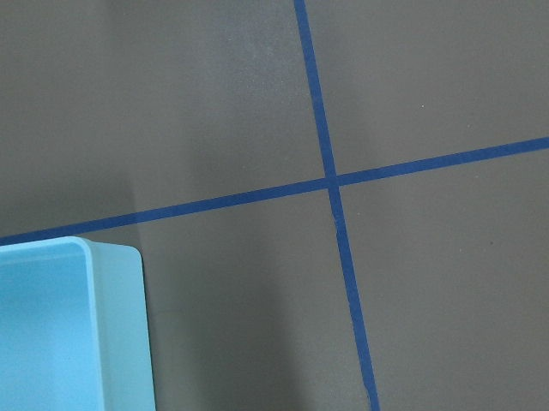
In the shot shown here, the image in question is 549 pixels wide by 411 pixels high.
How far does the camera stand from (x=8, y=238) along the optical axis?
39.0cm

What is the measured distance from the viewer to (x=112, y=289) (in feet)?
1.002

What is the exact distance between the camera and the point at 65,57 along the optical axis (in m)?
0.401

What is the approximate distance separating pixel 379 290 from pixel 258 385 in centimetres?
14.1

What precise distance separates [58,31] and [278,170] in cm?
26.9

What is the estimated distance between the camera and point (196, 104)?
1.270 feet

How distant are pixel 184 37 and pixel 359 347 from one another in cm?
34.2

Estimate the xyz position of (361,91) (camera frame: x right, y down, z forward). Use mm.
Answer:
(83, -108, 376)

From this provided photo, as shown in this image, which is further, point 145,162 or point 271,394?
point 145,162

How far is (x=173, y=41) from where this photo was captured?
0.394m

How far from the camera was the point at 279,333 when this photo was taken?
1.197 ft

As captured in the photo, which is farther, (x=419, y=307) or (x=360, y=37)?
(x=360, y=37)

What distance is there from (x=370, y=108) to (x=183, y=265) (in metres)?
0.232

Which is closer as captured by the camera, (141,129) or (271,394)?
(271,394)

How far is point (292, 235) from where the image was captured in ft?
1.216

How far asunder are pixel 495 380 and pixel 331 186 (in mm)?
225

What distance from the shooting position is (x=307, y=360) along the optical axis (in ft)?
1.184

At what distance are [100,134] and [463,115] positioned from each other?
34.9 centimetres

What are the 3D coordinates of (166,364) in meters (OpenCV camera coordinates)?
(-0.101, 0.150, 0.370)

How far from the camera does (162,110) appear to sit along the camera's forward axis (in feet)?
1.276

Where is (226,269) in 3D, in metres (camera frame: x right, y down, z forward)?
(-0.046, 0.062, 0.373)
